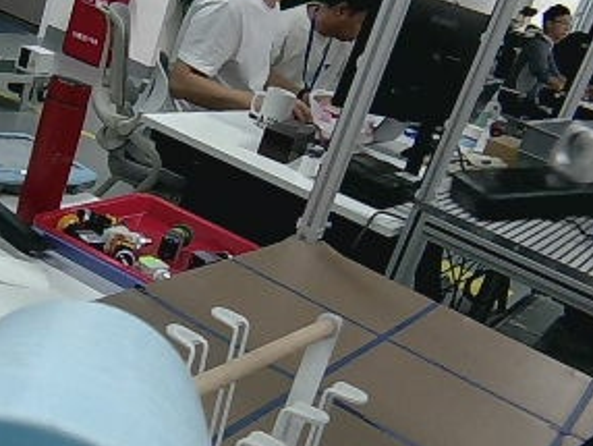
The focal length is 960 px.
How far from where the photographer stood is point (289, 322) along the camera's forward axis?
3.855 ft

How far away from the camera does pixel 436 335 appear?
4.279ft

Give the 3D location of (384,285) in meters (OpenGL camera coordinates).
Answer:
(0.127, -0.091, -1.428)

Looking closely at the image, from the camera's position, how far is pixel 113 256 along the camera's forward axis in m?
1.319

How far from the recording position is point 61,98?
4.352ft

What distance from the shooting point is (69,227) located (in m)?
1.345

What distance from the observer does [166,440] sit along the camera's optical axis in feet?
0.493

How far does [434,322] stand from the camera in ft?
4.445

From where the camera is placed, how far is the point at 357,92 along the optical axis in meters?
1.410

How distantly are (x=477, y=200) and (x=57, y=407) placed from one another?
0.130 meters

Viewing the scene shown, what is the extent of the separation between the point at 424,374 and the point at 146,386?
1027mm

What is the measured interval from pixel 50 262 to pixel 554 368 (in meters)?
0.696

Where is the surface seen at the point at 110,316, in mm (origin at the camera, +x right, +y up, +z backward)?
(-37, -19, -191)

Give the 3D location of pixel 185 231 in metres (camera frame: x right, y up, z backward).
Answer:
(-0.170, -0.013, -1.463)

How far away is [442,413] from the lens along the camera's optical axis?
108.3cm
